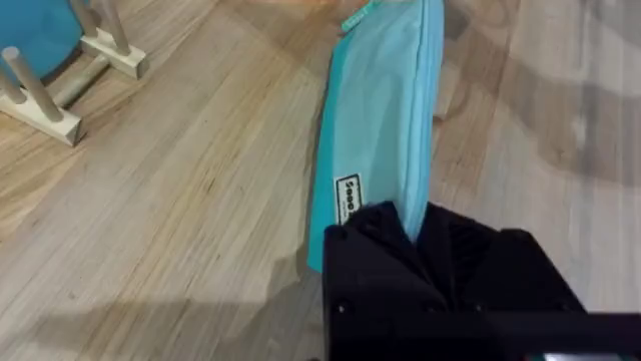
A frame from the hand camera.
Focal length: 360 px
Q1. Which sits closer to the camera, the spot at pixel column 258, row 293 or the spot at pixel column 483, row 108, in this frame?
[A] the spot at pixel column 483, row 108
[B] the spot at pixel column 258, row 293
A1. B

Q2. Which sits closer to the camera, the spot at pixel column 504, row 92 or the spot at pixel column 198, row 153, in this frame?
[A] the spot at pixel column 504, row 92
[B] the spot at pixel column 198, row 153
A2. B

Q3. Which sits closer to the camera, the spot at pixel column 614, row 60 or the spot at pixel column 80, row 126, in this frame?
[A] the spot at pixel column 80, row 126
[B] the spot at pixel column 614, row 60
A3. A

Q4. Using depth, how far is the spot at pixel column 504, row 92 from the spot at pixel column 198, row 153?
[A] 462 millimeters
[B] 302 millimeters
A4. B

